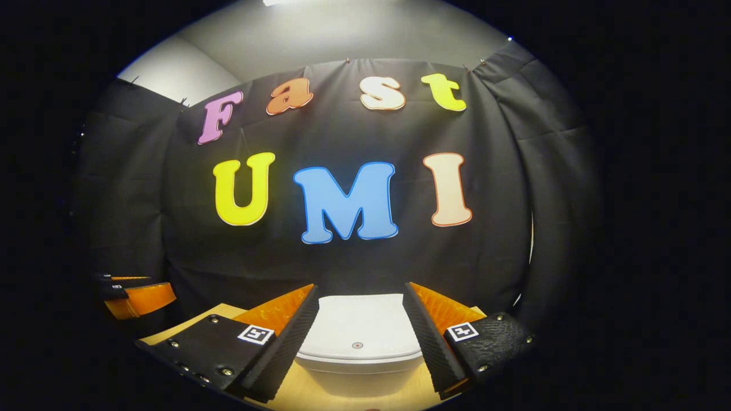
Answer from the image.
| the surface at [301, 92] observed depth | 60 cm |
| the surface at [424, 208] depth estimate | 60 cm |
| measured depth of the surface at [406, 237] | 59 cm |
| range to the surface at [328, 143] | 59 cm |
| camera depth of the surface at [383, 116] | 60 cm |
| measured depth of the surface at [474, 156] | 60 cm |
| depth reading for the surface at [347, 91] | 60 cm |
